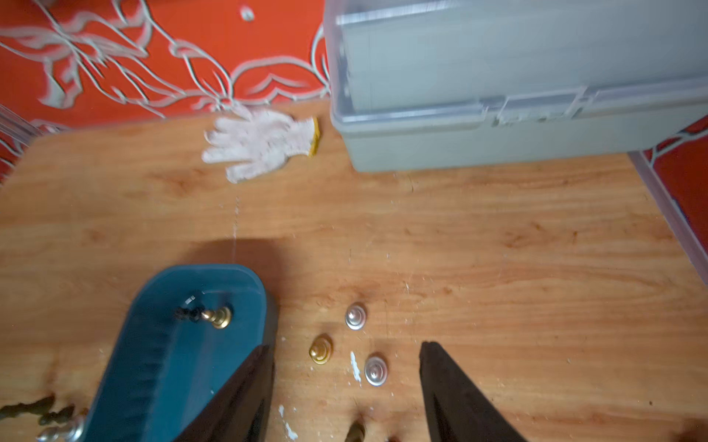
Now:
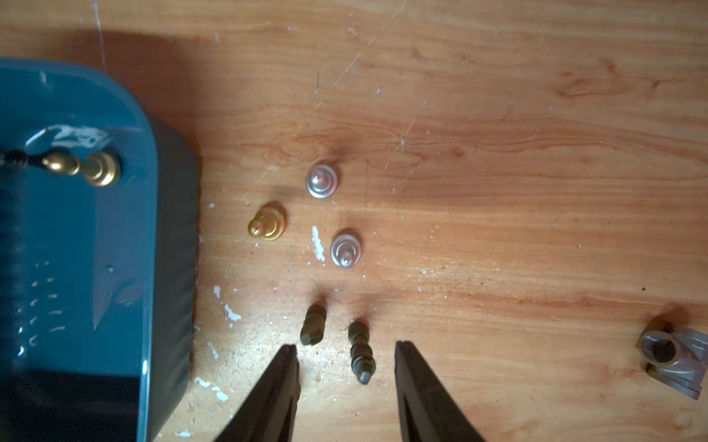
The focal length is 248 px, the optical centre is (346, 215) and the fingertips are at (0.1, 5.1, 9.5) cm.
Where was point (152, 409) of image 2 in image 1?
out of view
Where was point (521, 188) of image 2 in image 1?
[502, 313]
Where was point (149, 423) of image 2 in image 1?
out of view
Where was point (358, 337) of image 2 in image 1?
out of view
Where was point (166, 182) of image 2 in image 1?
[267, 321]
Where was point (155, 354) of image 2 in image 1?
out of view
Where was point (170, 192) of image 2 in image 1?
[268, 327]
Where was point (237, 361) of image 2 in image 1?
out of view
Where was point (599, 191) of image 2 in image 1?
[565, 312]
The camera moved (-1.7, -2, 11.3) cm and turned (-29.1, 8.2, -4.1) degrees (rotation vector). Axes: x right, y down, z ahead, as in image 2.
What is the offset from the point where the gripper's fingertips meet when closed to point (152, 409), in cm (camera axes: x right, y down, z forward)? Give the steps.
In image 1: out of view, so can't triangulate
Depth by eye ~ 14.5 cm
Right of the camera ~ -11.4 cm
Down from the camera ~ 10.6 cm
From the fingertips = (right, down, depth) - fingertips = (-11.4, 10.6, 14.5) - (0.1, 5.1, 9.5) = (-11.5, 5.5, 5.0) cm
Between the fingers? no
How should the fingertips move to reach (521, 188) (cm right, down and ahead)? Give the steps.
In image 1: (502, 313)
Lens distortion: small
Without the rotation = (502, 313) rotated by (29.1, -8.2, 4.1) degrees = (445, 188)
Disparity in x = 445 - 521 = -76 px
Pixels from centre = 445 - 346 = 99 px
Depth = (focal length * move right - pixels from centre * move ahead) / disparity = (248 * (-1.7) - 99 * 11.3) / (-76) = (-421.6 - 1118.7) / (-76) = -1540.3 / (-76) = 20.3 cm
Right of the camera = (x - centre x) * depth / focal length = (521 - 346) * 20.3 / 248 = 14.3 cm
Down from the camera = (y - centre y) * depth / focal length = (188 - 215) * 20.3 / 248 = -2.2 cm
From the fingertips = (right, down, depth) - fingertips = (14.3, -2.2, 20.3) - (0.1, 5.1, 9.5) = (14.2, -7.3, 10.8) cm
Between the fingers? no
